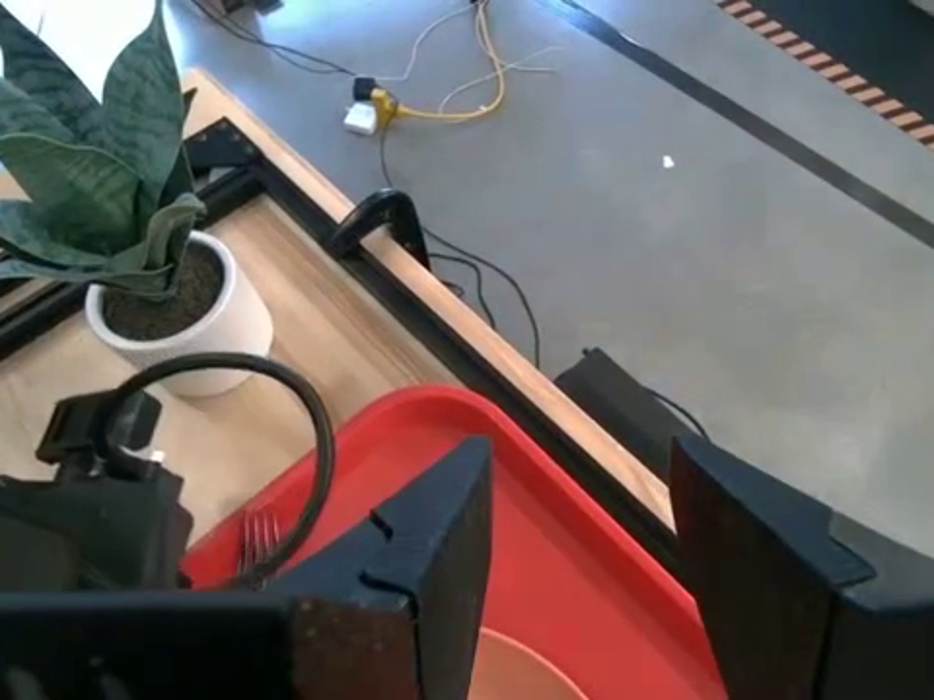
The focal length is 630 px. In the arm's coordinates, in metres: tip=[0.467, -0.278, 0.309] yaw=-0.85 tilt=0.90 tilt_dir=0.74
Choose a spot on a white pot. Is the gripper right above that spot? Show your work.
White pot: at (234, 329)
Spot straight below the gripper: (559, 648)
Gap right in the picture ≈ -0.216 m
Gap up in the picture ≈ 0.187 m
Picture right, in the arm's axes = (cos(yaw), sin(yaw)) = (cos(-0.85), sin(-0.85)) = (0.660, -0.751)
Picture up, in the arm's axes = (-sin(yaw), cos(yaw)) = (0.751, 0.660)
Move = gap right · picture right + gap up · picture up = -0.216 · (0.660, -0.751) + 0.187 · (0.751, 0.660) = (-0.002, 0.286) m
Goal = tip + move = (0.467, -0.278) + (-0.002, 0.286) = (0.465, 0.008) m
Distance to move = √((-0.002)² + 0.286²) = 0.286 m
Lined up (within 0.02 m)? 0.286 ≥ 0.02, so no
